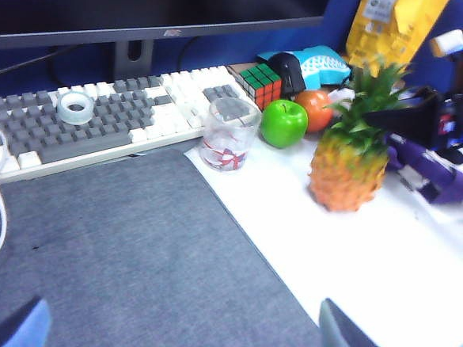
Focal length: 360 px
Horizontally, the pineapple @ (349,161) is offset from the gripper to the right.
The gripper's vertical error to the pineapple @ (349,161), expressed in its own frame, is 6.4 in down.
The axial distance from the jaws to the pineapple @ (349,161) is 14.3 in.
